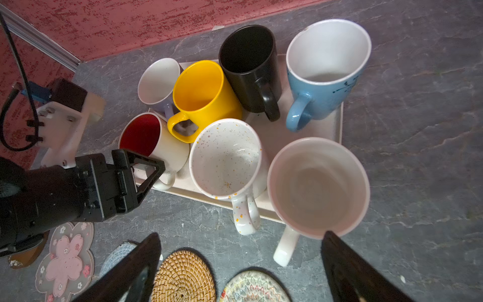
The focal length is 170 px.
**Question:** Estimate the black mug at x=247, y=57's real width, not how big it looks in the image. (in centimetres) Just the number.
**Answer:** 7.2

**Question:** whats closer to the camera the yellow mug at x=198, y=81 or the light blue mug at x=329, y=49
**Answer:** light blue mug

**Question:** how far away is the speckled white mug at x=229, y=161 from the camera in this shot
(in centimetres) Just the number.
**Answer:** 28.1

**Question:** So how far away from us is the black mug at x=247, y=57 in this picture in centimetres? Just the number.
**Answer:** 27.3

